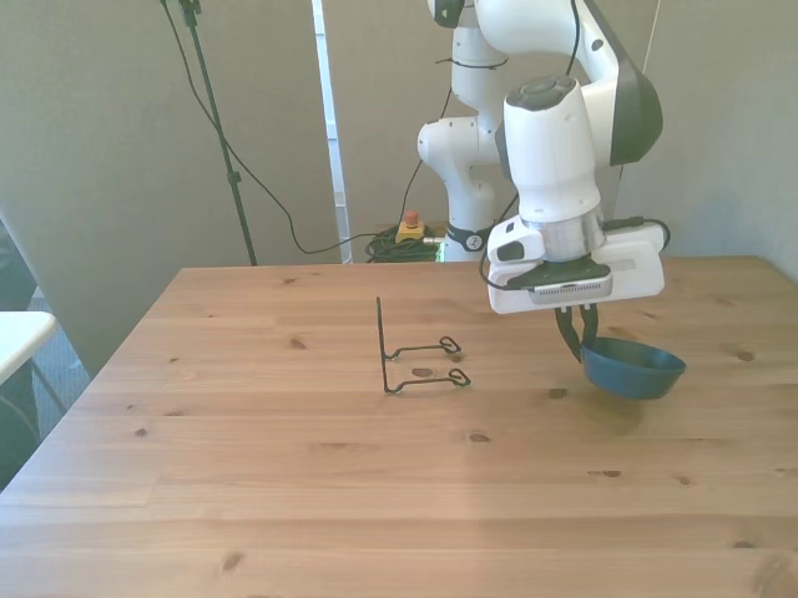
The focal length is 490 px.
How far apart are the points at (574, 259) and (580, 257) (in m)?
0.007
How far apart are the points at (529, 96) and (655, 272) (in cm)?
23.7
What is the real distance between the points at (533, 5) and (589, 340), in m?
0.430
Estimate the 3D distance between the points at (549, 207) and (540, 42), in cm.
28.9
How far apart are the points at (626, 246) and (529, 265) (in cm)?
10.4
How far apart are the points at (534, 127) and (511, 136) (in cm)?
2.7
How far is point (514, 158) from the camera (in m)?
0.499
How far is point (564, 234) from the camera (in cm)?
51.4
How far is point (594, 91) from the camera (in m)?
0.538
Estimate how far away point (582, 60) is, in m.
0.617
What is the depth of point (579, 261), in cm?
54.3
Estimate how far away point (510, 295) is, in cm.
60.0
